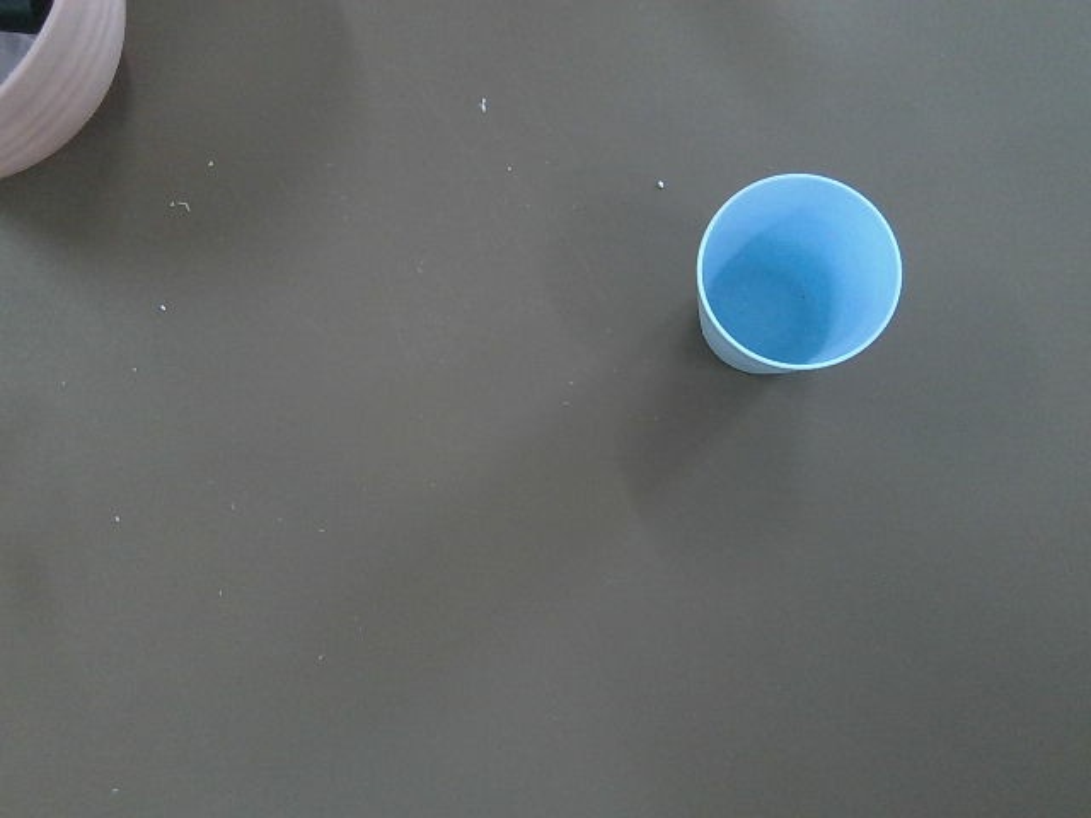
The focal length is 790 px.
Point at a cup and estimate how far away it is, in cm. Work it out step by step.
Location: (796, 256)
Edges: (698, 273), (900, 273)
Span in pixels = 900 - 698 = 202 px
Physical span: about 8.7 cm
Depth = focal length * physical span / span in pixels = 790 * 8.7 / 202 = 34.0 cm
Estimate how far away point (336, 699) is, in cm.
38.3
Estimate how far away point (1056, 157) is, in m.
0.381
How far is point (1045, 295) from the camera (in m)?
0.375
